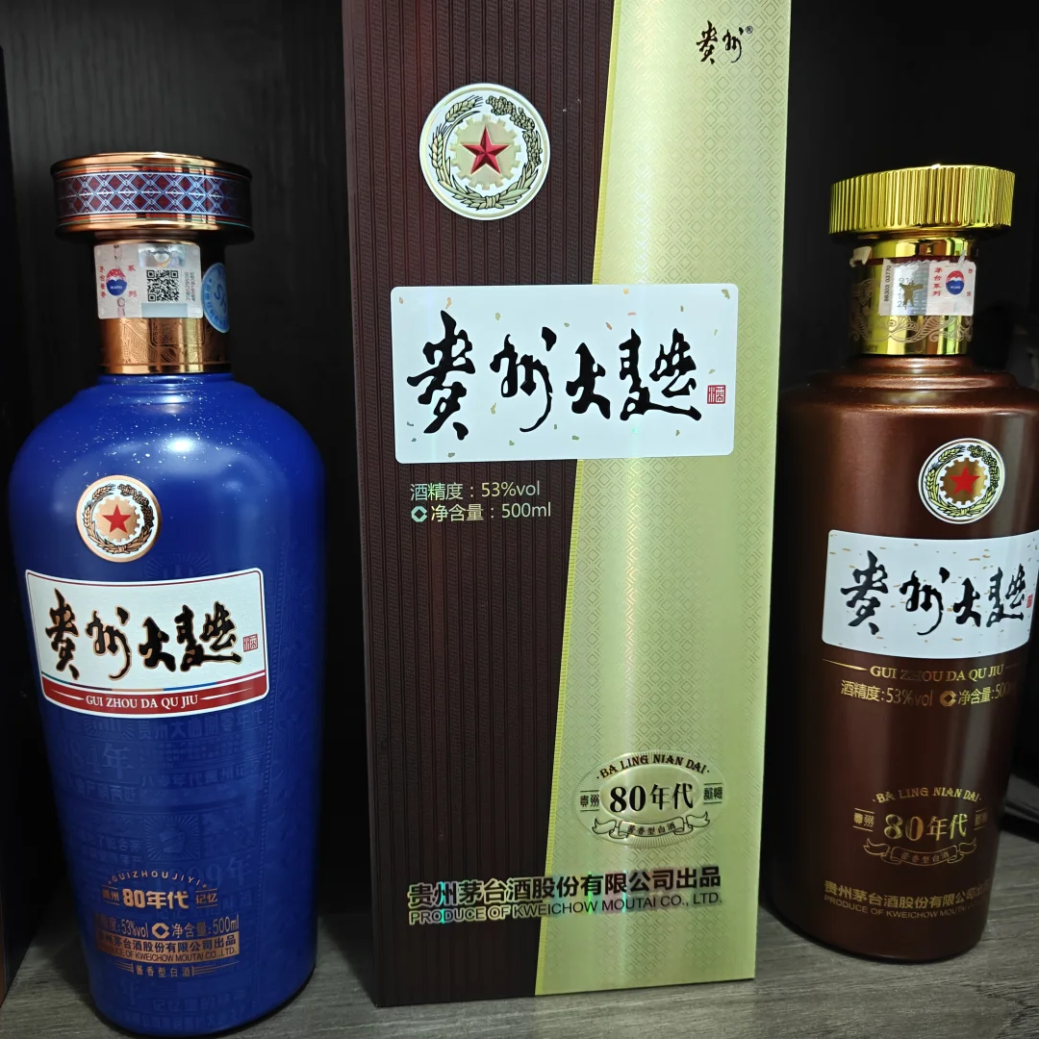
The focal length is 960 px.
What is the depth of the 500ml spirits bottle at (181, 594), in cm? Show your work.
Opposite edges: (165, 151), (165, 1038)
Real span ~ 25.8 cm
Span in pixels = 1038 - 151 = 887 px
Depth = focal length * real span / span in pixels = 960 * 25.8 / 887 = 27.9 cm
